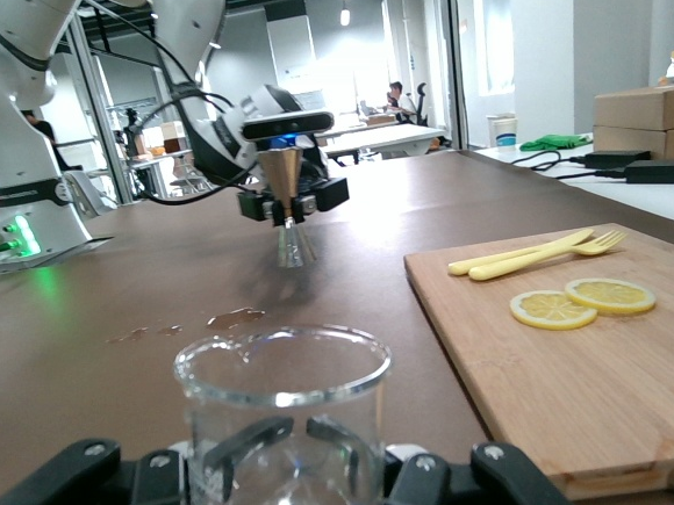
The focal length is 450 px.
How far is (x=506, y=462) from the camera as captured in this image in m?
0.103

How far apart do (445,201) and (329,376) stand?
686 millimetres

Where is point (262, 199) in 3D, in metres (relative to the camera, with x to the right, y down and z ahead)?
(-0.083, -0.059, 0.500)

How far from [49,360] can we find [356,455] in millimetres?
421

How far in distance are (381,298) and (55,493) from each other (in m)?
0.373

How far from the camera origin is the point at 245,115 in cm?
56.8

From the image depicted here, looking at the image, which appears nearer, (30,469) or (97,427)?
(30,469)

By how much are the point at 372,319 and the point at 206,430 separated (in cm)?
29.6

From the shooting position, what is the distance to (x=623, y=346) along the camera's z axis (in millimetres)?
274

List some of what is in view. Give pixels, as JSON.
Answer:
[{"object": "beaker", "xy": [280, 408]}]

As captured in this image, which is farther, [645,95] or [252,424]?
[645,95]

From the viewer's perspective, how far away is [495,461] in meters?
0.102

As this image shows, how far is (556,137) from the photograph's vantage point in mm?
1284

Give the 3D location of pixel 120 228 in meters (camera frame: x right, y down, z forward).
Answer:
(-0.529, -0.059, 1.092)

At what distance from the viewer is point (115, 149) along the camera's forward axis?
5.009 feet

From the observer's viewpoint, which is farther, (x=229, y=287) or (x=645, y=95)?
(x=645, y=95)

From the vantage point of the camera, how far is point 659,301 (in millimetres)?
319

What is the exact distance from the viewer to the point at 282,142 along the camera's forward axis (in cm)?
47.0
